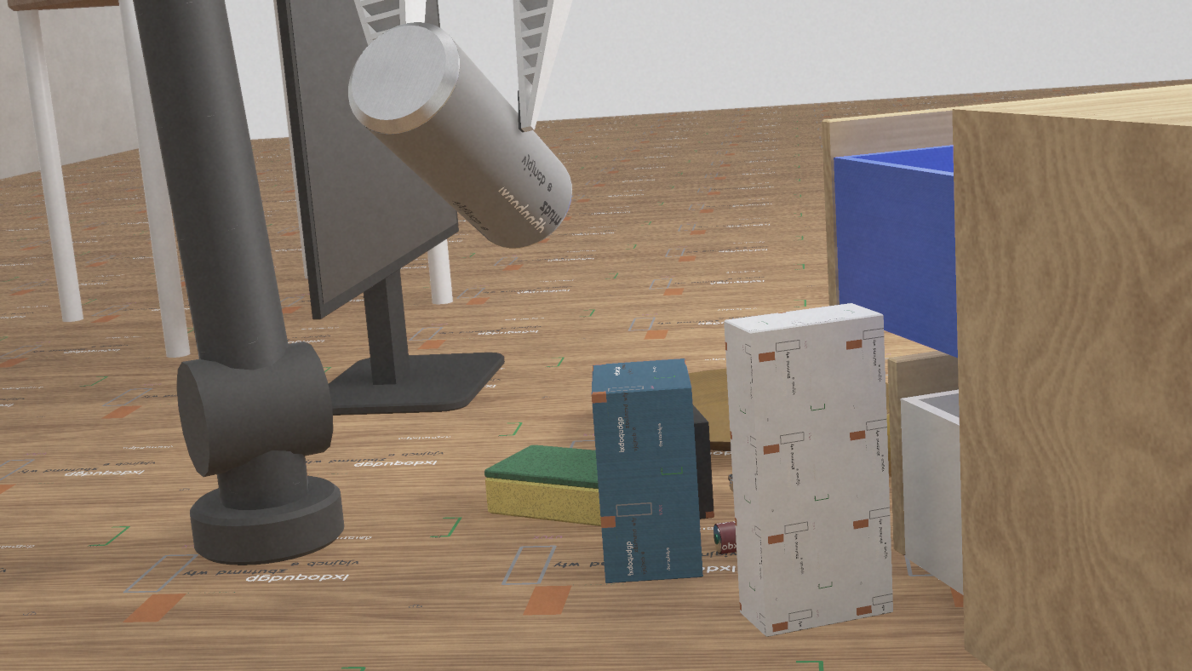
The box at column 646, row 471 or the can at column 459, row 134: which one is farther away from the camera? The box, it's more distant.
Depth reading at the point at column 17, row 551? Close to 114.8 cm.
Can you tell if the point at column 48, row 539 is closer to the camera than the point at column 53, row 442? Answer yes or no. yes
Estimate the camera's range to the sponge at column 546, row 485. That's 112.2 cm.
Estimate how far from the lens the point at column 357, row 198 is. Around 142.1 cm.
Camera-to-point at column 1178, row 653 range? Approximately 66.6 cm.
